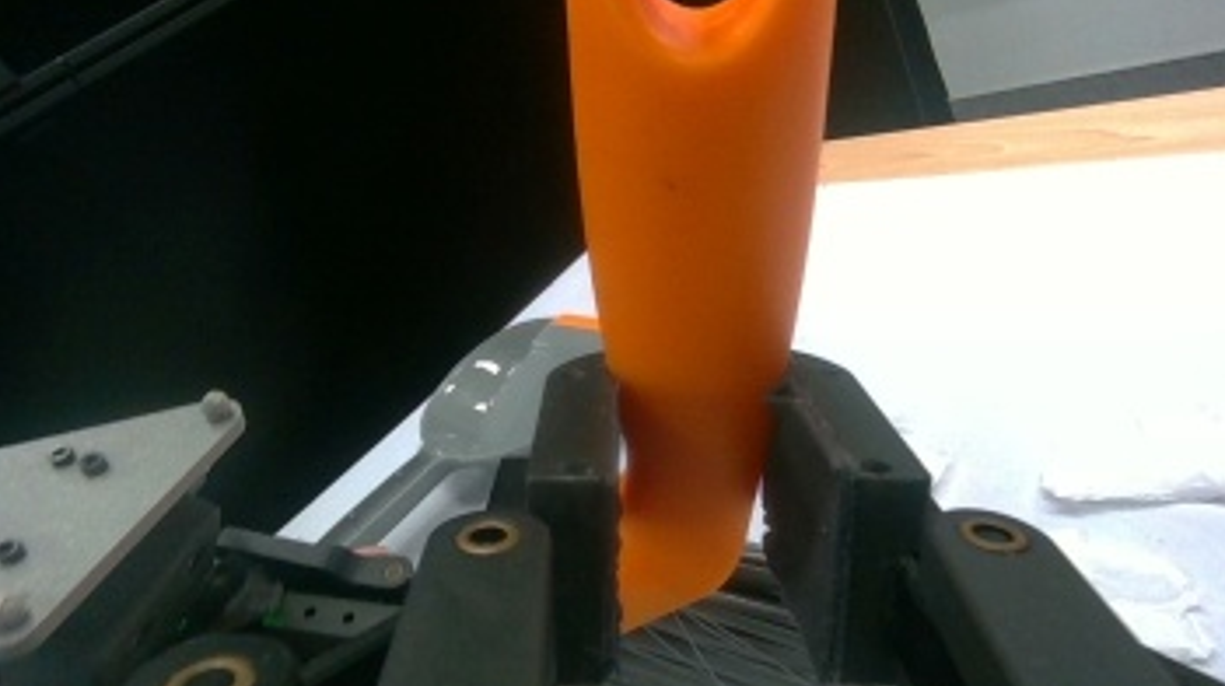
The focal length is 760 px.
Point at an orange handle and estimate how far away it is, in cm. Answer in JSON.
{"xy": [701, 78], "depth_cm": 7.7}
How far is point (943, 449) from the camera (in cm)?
29.0
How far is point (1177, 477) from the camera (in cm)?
23.2
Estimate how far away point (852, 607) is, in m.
0.08
